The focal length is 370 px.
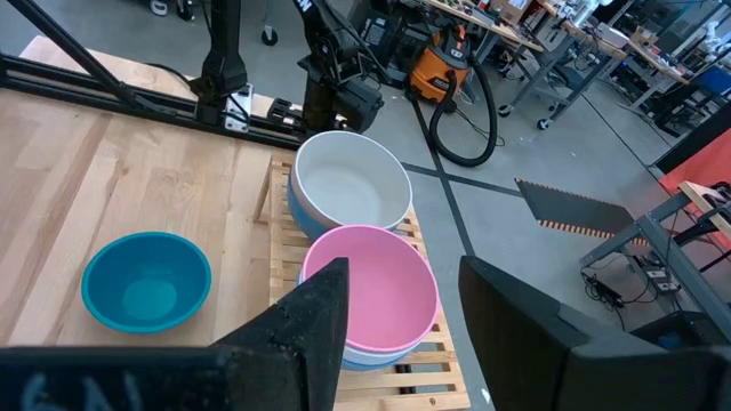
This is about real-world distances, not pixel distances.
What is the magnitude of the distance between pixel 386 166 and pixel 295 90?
2.185 m

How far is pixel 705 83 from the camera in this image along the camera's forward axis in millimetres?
5375

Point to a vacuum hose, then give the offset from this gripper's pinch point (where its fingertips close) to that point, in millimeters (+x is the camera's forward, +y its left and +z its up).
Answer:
(474, 109), offset (3415, -1022, 965)

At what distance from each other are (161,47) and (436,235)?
2047mm

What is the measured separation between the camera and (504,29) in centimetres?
319.4

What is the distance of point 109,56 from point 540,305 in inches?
40.47

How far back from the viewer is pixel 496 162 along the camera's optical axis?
306.2 centimetres

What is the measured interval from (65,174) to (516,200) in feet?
9.062

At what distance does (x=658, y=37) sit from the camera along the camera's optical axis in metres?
5.396

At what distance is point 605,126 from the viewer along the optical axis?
495.3 cm

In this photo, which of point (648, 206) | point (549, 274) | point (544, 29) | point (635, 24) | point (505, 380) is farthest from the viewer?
point (635, 24)

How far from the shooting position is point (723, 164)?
12.500 ft

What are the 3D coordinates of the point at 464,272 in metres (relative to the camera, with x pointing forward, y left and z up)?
(0.100, -0.026, -0.018)

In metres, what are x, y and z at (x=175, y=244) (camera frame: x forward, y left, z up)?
(0.556, 0.290, -0.056)

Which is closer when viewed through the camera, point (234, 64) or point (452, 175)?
point (234, 64)

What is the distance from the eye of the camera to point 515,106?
3.976 meters

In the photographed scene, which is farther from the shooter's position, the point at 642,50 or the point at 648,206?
the point at 642,50

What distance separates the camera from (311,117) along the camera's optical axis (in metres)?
0.673
